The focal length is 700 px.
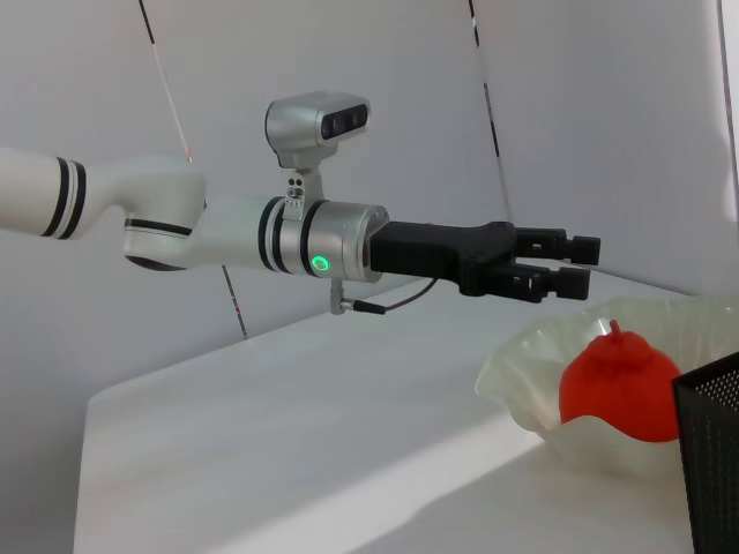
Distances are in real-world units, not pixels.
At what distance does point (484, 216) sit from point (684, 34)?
0.410 metres

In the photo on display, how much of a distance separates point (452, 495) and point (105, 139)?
0.576 m

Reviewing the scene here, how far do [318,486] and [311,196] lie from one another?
0.710 feet

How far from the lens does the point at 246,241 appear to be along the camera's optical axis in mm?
491

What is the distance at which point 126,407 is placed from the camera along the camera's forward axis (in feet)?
2.522

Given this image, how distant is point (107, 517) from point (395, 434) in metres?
0.236

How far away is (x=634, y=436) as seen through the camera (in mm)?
457

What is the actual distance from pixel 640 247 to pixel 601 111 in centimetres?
15.2

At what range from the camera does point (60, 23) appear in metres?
0.764

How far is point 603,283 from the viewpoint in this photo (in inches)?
31.33

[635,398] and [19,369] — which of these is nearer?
[635,398]

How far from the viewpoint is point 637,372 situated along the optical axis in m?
0.464

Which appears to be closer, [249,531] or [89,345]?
[249,531]

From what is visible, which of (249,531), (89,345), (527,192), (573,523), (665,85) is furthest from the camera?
(527,192)

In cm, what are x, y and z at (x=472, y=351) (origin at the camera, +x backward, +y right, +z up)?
(-69.6, 9.5, -7.3)

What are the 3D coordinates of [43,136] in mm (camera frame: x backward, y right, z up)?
(-782, -370, 157)

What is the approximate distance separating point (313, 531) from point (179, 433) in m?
0.249

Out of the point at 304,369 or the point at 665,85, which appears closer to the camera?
the point at 665,85

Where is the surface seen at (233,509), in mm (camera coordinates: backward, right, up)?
(-523, -107, -172)

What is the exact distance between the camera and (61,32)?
766 millimetres

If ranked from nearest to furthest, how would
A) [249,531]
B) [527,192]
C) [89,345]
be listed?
[249,531], [89,345], [527,192]

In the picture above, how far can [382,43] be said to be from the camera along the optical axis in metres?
0.886

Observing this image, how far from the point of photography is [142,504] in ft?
1.843
